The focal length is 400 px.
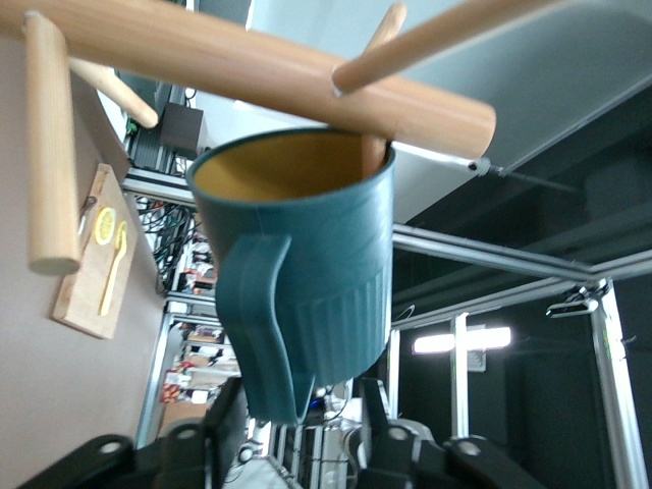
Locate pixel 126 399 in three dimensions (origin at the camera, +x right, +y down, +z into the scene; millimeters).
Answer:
(-645, 482, 1250)

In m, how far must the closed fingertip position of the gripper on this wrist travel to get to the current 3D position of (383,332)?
0.044

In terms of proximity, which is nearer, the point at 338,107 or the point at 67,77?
the point at 67,77

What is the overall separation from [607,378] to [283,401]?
106.2cm

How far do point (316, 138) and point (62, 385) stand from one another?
0.664m

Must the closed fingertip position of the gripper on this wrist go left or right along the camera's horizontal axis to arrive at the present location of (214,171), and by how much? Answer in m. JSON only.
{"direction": "left", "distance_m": 0.032}

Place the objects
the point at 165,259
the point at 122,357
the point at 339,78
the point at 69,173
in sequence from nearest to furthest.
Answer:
the point at 69,173 < the point at 339,78 < the point at 122,357 < the point at 165,259

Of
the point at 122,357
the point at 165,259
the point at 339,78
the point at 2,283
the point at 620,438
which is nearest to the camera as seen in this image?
the point at 339,78

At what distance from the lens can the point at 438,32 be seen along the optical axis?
0.112 meters

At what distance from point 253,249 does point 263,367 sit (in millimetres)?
37

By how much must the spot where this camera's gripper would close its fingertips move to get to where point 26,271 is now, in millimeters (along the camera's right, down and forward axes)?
(-323, -37, 267)

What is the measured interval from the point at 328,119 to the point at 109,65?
0.077 metres

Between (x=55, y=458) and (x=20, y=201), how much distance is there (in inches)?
19.53

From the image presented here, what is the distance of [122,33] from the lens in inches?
4.92

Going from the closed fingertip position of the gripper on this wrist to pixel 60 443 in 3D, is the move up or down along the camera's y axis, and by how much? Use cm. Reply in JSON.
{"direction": "down", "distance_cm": 26.7}

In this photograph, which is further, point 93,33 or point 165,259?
point 165,259

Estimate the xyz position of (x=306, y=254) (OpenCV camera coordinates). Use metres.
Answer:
(-0.008, 0.002, 0.131)

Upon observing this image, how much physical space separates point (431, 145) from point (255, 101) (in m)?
0.070

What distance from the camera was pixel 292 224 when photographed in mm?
124

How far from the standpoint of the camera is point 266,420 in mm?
137

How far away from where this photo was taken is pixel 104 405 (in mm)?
944

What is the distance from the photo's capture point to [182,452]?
105 millimetres

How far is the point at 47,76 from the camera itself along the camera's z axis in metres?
0.112

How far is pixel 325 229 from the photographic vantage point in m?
0.128

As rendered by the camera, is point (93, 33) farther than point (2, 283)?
No

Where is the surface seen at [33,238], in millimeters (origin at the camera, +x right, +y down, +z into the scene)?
(-70, -2, 93)

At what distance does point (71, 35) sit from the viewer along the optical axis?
12.3 centimetres
